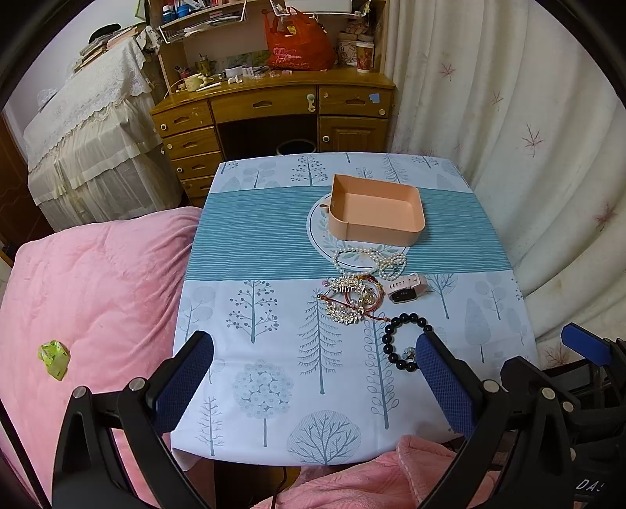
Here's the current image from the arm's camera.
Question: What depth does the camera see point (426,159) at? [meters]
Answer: approximately 0.58 meters

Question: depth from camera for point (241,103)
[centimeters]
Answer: approximately 87 centimeters

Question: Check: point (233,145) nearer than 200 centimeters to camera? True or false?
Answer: true

